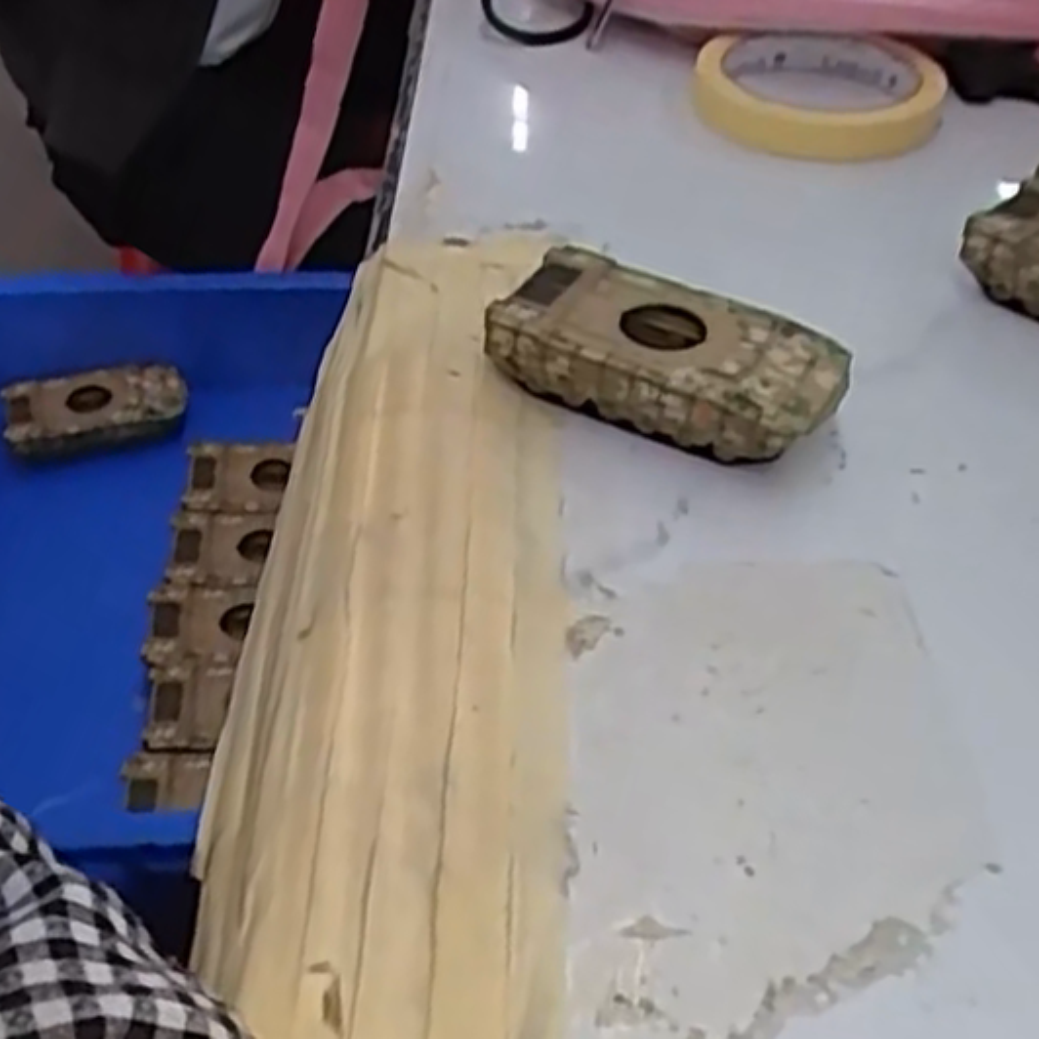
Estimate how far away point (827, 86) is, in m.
0.515
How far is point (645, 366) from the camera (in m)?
0.361
